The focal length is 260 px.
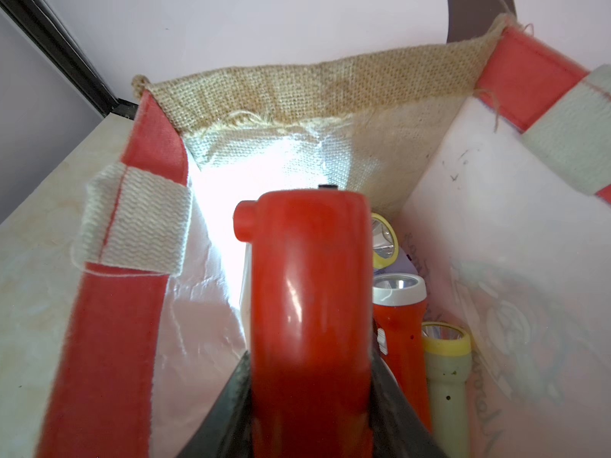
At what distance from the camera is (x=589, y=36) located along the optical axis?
0.177m

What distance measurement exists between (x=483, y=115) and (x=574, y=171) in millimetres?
49

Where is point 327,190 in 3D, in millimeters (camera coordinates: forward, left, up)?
(71, -6, 10)

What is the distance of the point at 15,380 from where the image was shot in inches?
11.85

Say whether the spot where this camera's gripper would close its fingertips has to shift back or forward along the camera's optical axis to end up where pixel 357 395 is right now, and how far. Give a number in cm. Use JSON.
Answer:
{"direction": "back", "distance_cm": 2.6}

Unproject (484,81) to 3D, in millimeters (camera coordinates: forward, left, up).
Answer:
(132, -96, 74)

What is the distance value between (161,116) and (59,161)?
0.513 meters

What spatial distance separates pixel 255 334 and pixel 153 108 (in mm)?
107

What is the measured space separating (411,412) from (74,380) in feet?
0.329

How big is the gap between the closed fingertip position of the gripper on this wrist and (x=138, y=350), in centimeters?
6.5

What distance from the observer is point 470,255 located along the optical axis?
194 millimetres

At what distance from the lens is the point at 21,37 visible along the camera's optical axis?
0.383m

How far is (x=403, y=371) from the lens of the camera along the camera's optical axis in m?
0.202

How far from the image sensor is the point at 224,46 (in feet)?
1.009

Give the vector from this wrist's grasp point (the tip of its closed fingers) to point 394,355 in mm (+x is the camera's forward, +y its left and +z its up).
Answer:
(106, -67, -45)

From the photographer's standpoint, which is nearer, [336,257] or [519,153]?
[336,257]

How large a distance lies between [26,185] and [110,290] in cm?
53.4

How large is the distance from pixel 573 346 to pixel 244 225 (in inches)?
7.16

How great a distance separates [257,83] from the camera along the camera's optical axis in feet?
0.400

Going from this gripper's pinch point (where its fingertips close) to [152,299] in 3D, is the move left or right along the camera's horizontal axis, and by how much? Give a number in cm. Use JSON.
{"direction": "left", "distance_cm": 6.5}

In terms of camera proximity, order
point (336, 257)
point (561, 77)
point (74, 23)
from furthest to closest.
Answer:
1. point (74, 23)
2. point (561, 77)
3. point (336, 257)

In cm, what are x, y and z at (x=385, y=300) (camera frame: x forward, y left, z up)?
(20.1, -6.3, -5.2)

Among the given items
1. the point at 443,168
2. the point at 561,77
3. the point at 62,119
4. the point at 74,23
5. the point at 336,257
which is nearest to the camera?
the point at 336,257

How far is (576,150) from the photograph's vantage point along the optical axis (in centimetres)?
11.2

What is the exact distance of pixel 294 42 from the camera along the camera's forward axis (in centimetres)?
26.8
